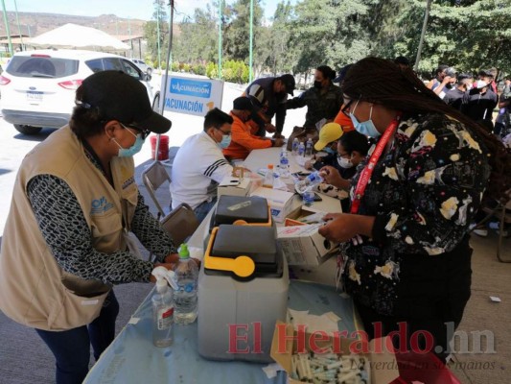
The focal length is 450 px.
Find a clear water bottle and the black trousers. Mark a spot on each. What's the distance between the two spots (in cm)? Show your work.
Clear water bottle: at (185, 288), depth ≈ 140.3 cm
Black trousers: at (425, 302), depth ≈ 138.7 cm
Difference in the image plane ≈ 74.2 cm
Depth difference = 140.3 − 138.7 = 1.6 cm
Total distance = √(difference in the image plane² + depth difference²) = √(74.2² + 1.6²) = 74.2 cm
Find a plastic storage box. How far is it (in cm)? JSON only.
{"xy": [241, 294], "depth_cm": 118.4}
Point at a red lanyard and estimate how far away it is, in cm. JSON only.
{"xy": [372, 164], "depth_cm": 141.7}
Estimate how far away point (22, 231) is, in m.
1.34
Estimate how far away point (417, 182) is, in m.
1.26
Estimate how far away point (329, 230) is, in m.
1.43
